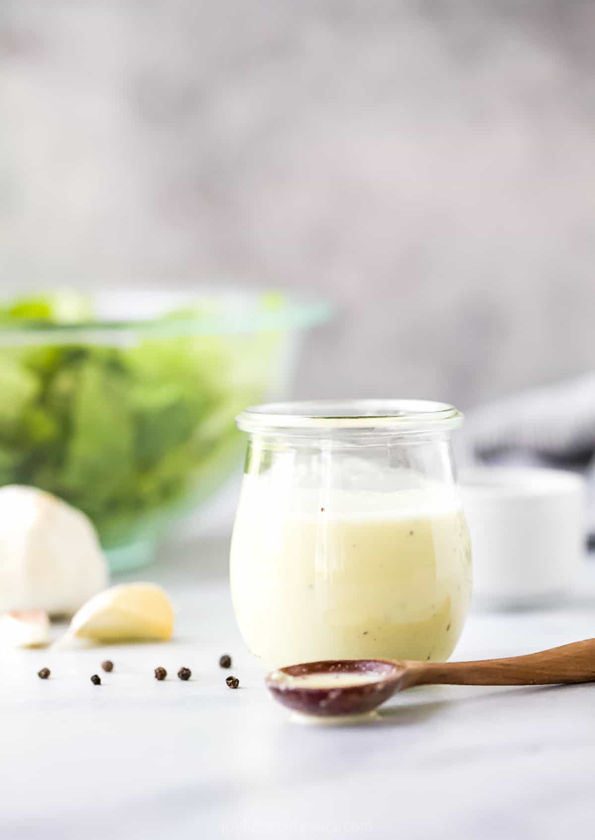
(1) Estimate the camera's range to the clear glass jar near (349, 533). Reply in plain English.
Solution: It's about 462 mm away.
(2) Find the distance between the jar lip near (350, 416) and the camera. Reply in plain English.
Solution: 492 mm.
(3) For this image, determine the depth of the spoon bowl near (335, 686). Reply in plain English.
Solution: About 440 mm.
(4) In three-dimensional space, how far apart are the jar lip near (350, 416) and the spoon bowl near (335, 686)? Reply in plain English.
Solution: About 90 mm.
(5) Measured from the camera, is the peeled garlic clove near (125, 615) farther than pixel (326, 500)?
Solution: Yes
(6) How far does pixel (112, 622) lie from the point of view of this shot? Reply in plain English.
Solution: Maybe 544 mm.
(7) Which one's nearer, the white cup near (523, 533) or pixel (383, 469)? Reply in plain English.
Solution: I'd say pixel (383, 469).
